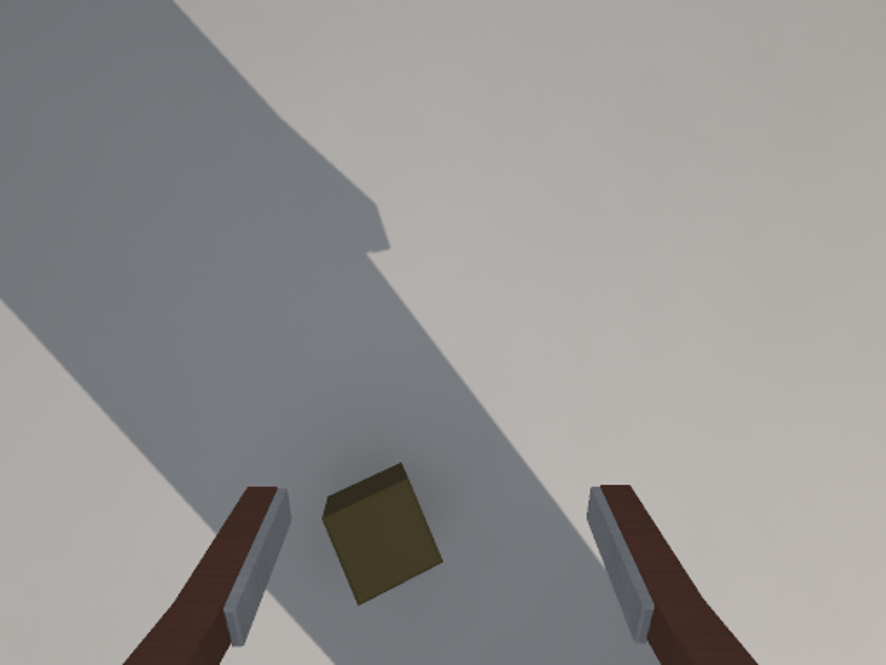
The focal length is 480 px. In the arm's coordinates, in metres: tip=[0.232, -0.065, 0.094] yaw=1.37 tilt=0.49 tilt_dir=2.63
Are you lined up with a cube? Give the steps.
Cube: at (379, 534)
Going straight down, the gripper lands at: (416, 463)
Error right in the picture ≈ -0.013 m
Error up in the picture ≈ -0.014 m
Picture right, in the arm's axes = (cos(yaw), sin(yaw)) = (cos(1.37), sin(1.37)) = (0.199, 0.980)
Picture up, in the arm's axes = (-sin(yaw), cos(yaw)) = (-0.980, 0.199)
Move = error right * picture right + error up * picture up = -0.013 * (0.199, 0.980) + (-0.014) * (-0.980, 0.199) = (0.011, -0.016) m
Goal = tip + move = (0.232, -0.065) + (0.011, -0.016) = (0.243, -0.081) m
Length of the move = sqrt(0.011^2 + (-0.016)^2) = 0.019 m
Lined up (within 0.02 m)? 0.019 < 0.02, so yes
